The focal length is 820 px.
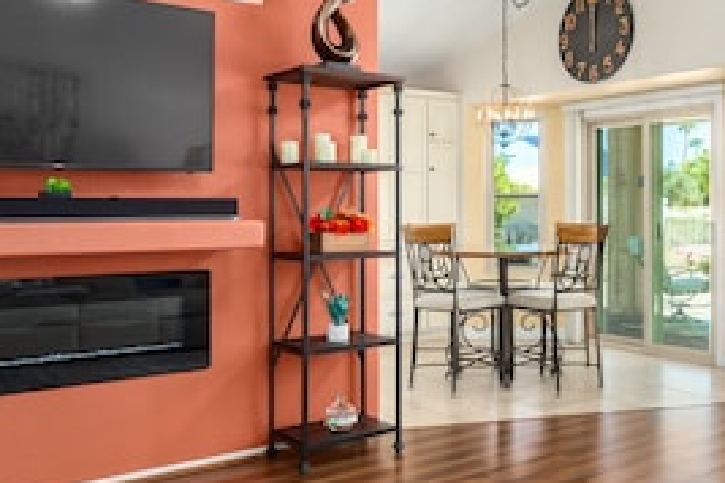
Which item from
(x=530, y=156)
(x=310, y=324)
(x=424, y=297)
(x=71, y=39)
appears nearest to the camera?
(x=71, y=39)

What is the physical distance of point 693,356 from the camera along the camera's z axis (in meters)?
6.24

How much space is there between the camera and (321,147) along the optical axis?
4.09 metres

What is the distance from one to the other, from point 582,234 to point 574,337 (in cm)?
159

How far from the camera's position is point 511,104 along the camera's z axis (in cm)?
679

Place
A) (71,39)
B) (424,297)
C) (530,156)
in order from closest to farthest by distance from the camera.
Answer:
1. (71,39)
2. (424,297)
3. (530,156)

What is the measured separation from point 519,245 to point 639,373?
2.32m

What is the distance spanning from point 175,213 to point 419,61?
4.89 meters

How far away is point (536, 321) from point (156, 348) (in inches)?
172

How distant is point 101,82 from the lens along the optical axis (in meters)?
3.71

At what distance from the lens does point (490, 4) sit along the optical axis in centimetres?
681

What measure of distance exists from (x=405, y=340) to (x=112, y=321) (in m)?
4.07

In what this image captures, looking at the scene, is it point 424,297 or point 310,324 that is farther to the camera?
point 424,297

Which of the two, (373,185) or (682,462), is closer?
(682,462)

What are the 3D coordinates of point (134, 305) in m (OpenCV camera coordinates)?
(-0.98, 0.27, 3.92)

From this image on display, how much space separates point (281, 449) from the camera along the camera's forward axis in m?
4.25

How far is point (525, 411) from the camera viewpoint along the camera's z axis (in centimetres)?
489

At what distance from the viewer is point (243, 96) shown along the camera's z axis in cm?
411

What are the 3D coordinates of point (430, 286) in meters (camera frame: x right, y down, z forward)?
(0.53, 0.32, 6.05)

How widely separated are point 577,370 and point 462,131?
3050mm

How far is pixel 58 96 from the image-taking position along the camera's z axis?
11.9ft

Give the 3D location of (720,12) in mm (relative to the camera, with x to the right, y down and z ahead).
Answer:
(2428, -1558, 5116)

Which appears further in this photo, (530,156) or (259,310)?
(530,156)
